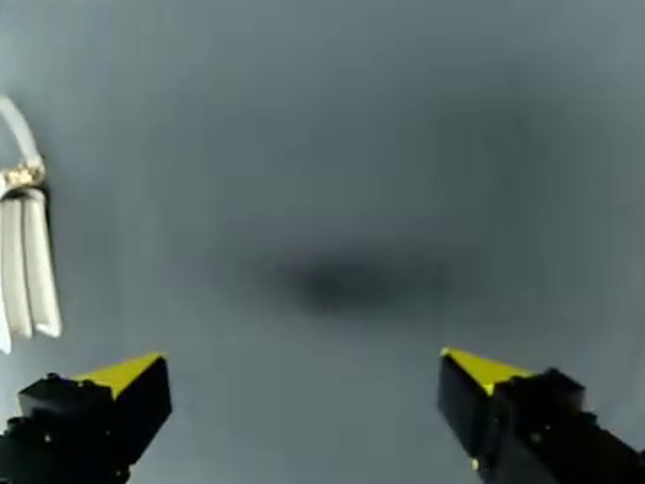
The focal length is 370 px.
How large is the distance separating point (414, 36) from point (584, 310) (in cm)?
14.8

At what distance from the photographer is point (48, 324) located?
0.254m

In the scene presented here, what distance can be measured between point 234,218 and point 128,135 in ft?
0.318

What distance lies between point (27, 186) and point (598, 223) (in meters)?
0.376

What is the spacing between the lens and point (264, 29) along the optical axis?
0.171 metres

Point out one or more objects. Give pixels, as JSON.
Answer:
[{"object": "bag", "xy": [2, 257]}]

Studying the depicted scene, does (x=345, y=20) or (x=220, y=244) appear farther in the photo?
(x=220, y=244)

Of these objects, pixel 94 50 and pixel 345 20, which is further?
pixel 94 50

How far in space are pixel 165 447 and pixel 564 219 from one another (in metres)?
0.292

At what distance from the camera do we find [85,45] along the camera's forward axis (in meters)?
0.218

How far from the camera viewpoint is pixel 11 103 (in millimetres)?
264

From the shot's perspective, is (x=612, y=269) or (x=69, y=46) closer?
(x=612, y=269)

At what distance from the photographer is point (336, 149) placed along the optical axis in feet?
0.552

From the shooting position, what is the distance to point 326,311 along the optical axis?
0.590 feet

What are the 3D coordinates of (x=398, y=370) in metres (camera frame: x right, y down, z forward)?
(0.037, 0.062, 0.172)

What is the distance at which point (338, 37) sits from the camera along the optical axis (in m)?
0.160

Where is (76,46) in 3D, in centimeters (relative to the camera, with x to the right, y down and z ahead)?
(-19.4, -15.3, 22.1)

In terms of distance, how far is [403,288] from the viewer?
0.547ft
